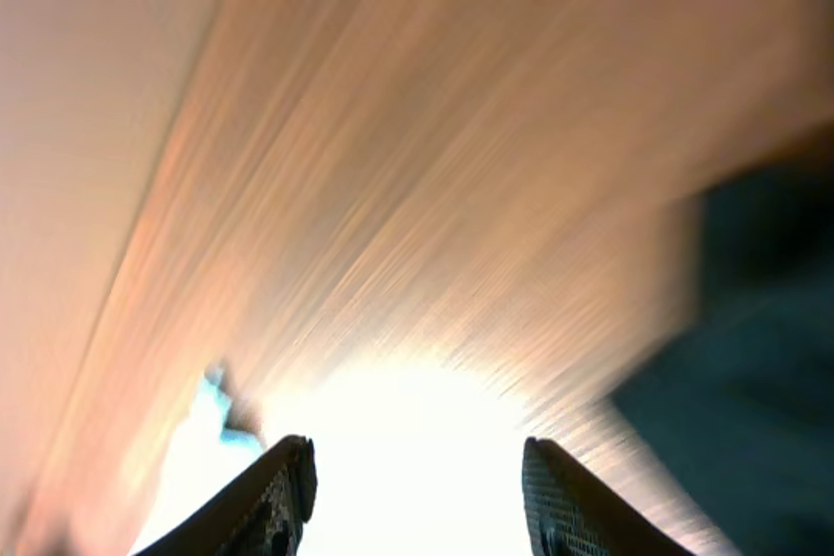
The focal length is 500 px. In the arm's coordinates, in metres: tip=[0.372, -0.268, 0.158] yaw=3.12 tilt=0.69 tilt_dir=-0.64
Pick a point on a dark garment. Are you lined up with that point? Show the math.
Dark garment: pixel (768, 403)
Going straight down, the gripper lands at: (621, 337)
Gap right in the image ≈ 0.056 m
Gap up in the image ≈ -0.021 m
Image right, in the arm's axes = (cos(yaw), sin(yaw)) = (cos(3.12), sin(3.12)) = (-1.000, 0.022)
Image up, in the arm's axes = (-sin(yaw), cos(yaw)) = (-0.022, -1.000)
Move = gap right * image right + gap up * image up = 0.056 * (-1.000, 0.022) + (-0.021) * (-0.022, -1.000) = (-0.056, 0.022) m
Goal = tip + move = (0.372, -0.268) + (-0.056, 0.022) = (0.316, -0.246) m
Length of the move = sqrt((-0.056)^2 + 0.022^2) = 0.060 m
Lined up (within 0.02 m)? 0.060 >= 0.02, so no
